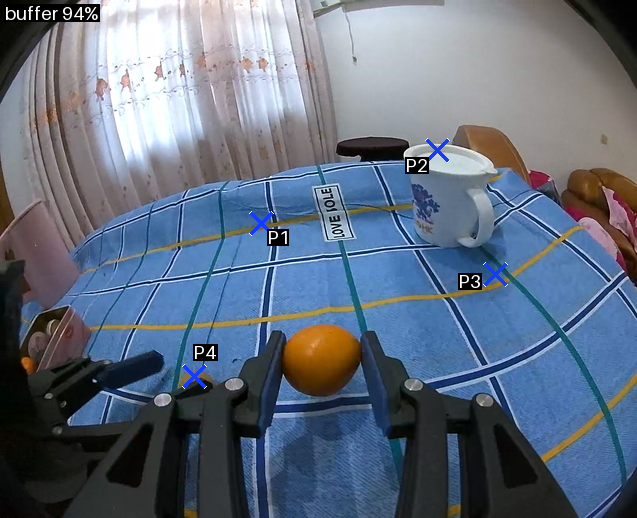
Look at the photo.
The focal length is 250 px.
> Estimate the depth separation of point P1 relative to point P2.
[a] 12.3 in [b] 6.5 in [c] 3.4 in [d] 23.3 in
[c] 3.4 in
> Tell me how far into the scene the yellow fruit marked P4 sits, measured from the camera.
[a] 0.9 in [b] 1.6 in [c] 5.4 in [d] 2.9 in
[c] 5.4 in
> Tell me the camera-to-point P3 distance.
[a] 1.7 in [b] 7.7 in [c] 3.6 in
[b] 7.7 in
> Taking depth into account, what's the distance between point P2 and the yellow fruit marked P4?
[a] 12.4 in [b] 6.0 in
[a] 12.4 in
